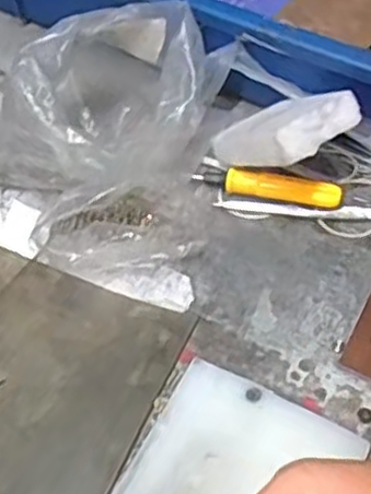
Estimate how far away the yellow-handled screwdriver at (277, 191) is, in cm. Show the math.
Edges: (193, 174), (343, 199)
True size across the view ~ 9.2 cm
Apparent size = sqrt((343 - 193)**2 + (199 - 174)**2) = 152 px
Focal length ~ 770 px
Depth = focal length * true size / apparent size = 770 * 9.2 / 152 = 46.6 cm
